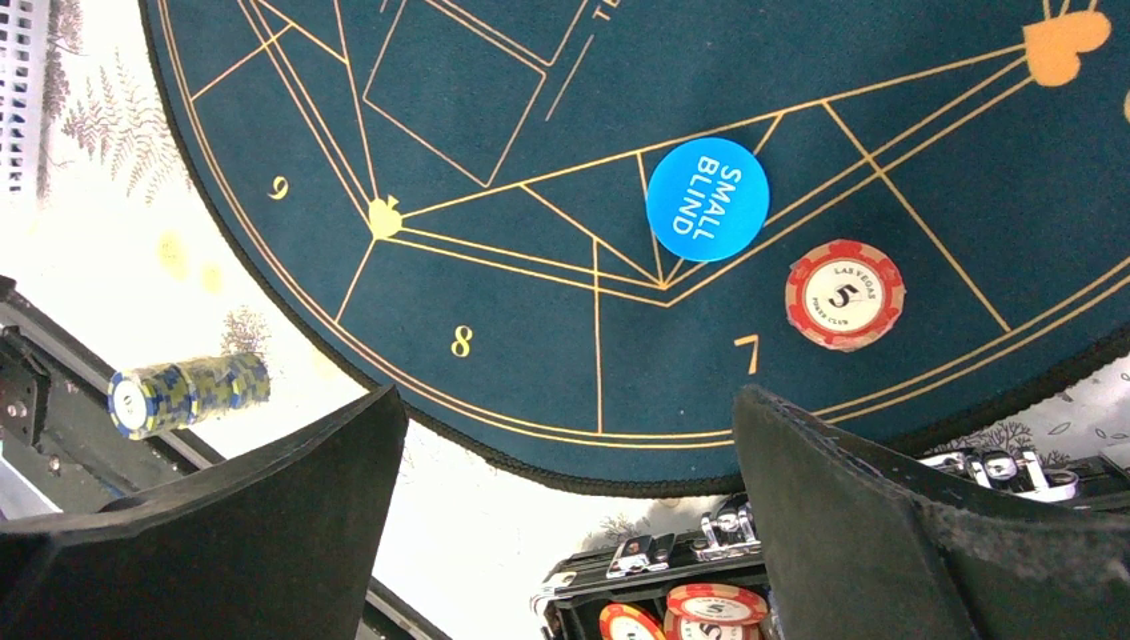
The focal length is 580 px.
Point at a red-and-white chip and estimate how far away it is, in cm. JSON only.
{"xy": [845, 290], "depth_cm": 21.2}
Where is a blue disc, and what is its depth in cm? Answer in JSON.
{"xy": [708, 187], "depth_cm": 23.6}
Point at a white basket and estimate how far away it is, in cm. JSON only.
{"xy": [29, 106], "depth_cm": 41.2}
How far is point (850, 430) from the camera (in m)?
0.234
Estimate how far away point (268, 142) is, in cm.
33.2
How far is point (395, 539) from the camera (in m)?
0.348
